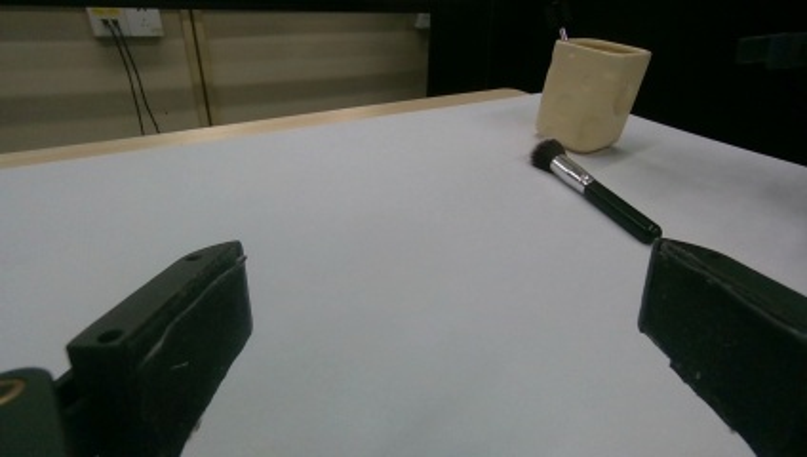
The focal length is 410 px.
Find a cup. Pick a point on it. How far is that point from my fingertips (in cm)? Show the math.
Where the fingertips would meet: pixel (439, 256), depth ~ 11.4 cm
Cup: pixel (598, 67), depth ~ 41.7 cm
Ahead = object depth - fingertip depth = 41.7 - 11.4 = 30.3 cm
Right of the fingertips ~ 18.8 cm
Down from the fingertips ~ -17.2 cm
Straight-line distance = sqrt(ahead**2 + right**2 + down**2) = sqrt(30.3**2 + 18.8**2 + (-17.2)**2) = 39.6 cm
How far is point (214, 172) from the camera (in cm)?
36.3
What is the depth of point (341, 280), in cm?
25.7
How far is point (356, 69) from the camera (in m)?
1.735
